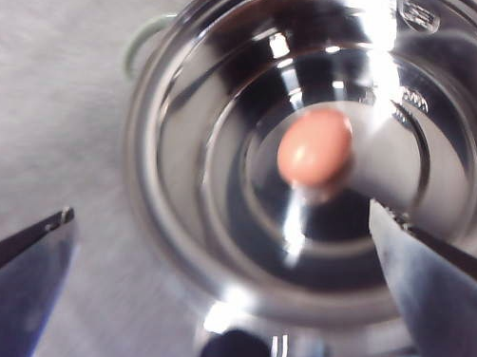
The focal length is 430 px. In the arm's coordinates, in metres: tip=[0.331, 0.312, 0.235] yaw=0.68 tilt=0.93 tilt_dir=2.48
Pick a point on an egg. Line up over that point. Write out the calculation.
Egg: pixel (315, 149)
Where the gripper would land: (279, 281)
Gap right in the image: about 0.023 m
Gap up in the image: about 0.087 m
Image right, in the arm's axes = (cos(yaw), sin(yaw)) = (cos(0.68), sin(0.68)) = (0.778, 0.629)
Image up, in the arm's axes = (-sin(yaw), cos(yaw)) = (-0.629, 0.778)
Move = gap right * image right + gap up * image up = 0.023 * (0.778, 0.629) + 0.087 * (-0.629, 0.778) = (-0.037, 0.082) m
Goal = tip + move = (0.331, 0.312) + (-0.037, 0.082) = (0.294, 0.394) m
Length of the move = sqrt((-0.037)^2 + 0.082^2) = 0.090 m
Lined up before the move (within 0.02 m)? 0.090 >= 0.02, so no
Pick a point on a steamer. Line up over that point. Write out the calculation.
Steamer: pixel (194, 129)
Where the gripper would land: (279, 281)
Gap right in the image: about -0.060 m
Gap up in the image: about 0.112 m
Image right, in the arm's axes = (cos(yaw), sin(yaw)) = (cos(0.68), sin(0.68)) = (0.778, 0.629)
Image up, in the arm's axes = (-sin(yaw), cos(yaw)) = (-0.629, 0.778)
Move = gap right * image right + gap up * image up = -0.060 * (0.778, 0.629) + 0.112 * (-0.629, 0.778) = (-0.117, 0.049) m
Goal = tip + move = (0.331, 0.312) + (-0.117, 0.049) = (0.214, 0.361) m
Length of the move = sqrt((-0.117)^2 + 0.049^2) = 0.127 m
Lined up before the move (within 0.02 m)? 0.127 >= 0.02, so no
